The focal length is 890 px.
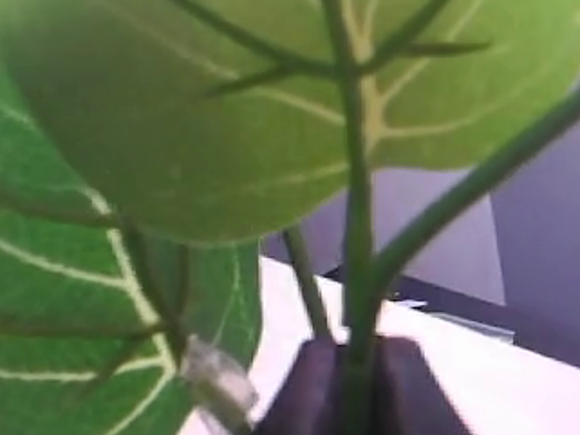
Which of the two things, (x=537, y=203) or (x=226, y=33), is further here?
(x=537, y=203)

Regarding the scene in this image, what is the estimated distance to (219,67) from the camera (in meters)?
0.10

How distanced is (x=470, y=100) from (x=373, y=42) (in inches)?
0.54

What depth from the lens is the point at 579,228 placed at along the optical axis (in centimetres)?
79.6

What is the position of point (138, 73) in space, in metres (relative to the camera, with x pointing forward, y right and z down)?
(0.095, -0.016, -0.015)

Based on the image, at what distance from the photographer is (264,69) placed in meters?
0.10

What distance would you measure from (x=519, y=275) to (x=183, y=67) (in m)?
0.82

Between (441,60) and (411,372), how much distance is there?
3.6 cm

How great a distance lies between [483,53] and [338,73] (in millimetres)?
16

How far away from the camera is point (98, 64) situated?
94 millimetres

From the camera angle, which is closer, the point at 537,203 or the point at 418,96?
the point at 418,96

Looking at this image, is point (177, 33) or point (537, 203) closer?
point (177, 33)

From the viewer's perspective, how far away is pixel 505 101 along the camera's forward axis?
0.10m

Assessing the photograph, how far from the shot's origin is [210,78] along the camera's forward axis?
9.6 centimetres

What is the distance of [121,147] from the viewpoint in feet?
0.33

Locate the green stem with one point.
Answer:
(360, 311)

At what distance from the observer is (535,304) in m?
0.88

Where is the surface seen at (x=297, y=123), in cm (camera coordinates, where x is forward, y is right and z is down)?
(9.9, 0.1, -1.1)
